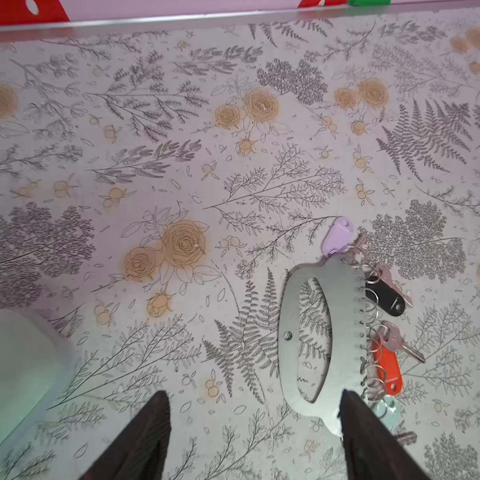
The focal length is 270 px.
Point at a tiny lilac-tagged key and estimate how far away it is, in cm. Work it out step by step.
Location: (336, 241)
Edges: (328, 256), (349, 219)
Apparent size = sqrt((349 - 328)^2 + (256 - 219)^2) = 43 px
Physical size ≈ 4.7 cm
Distance from the camera = focal length * physical size / apparent size = 270 * 4.7 / 43 = 29.5 cm
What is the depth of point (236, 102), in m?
0.299
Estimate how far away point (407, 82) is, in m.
0.350
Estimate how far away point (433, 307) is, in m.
0.282
